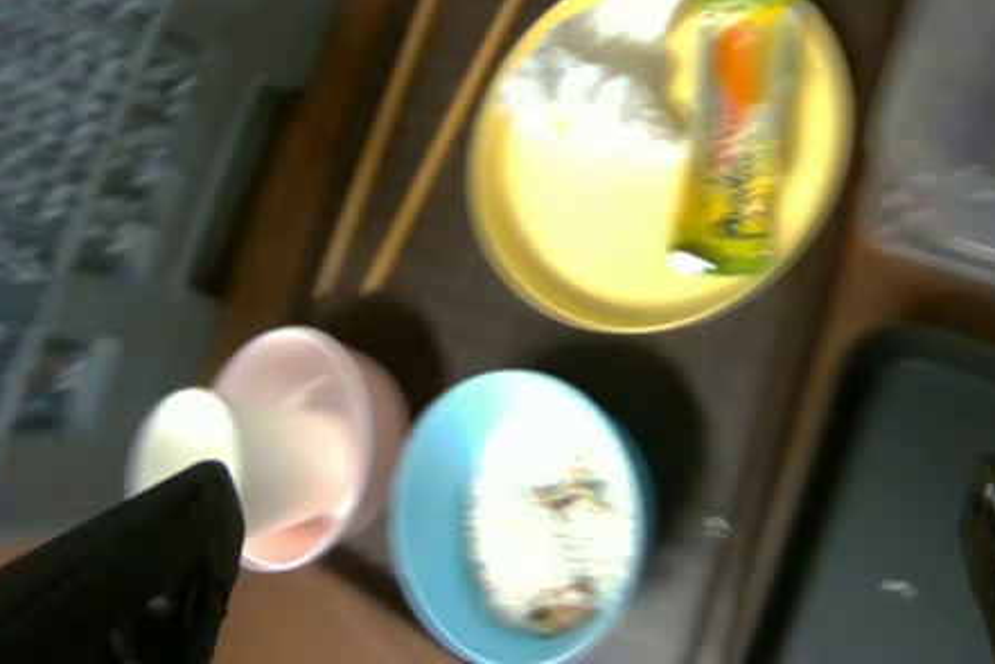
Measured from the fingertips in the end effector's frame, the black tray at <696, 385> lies 47 mm to the right, 118 mm down and 202 mm forward.
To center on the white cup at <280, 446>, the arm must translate left.
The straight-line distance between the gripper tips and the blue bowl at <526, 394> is 235 mm.
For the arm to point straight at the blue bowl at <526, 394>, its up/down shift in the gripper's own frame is 121 mm down.
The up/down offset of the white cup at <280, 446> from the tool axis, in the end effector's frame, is 179 mm down.
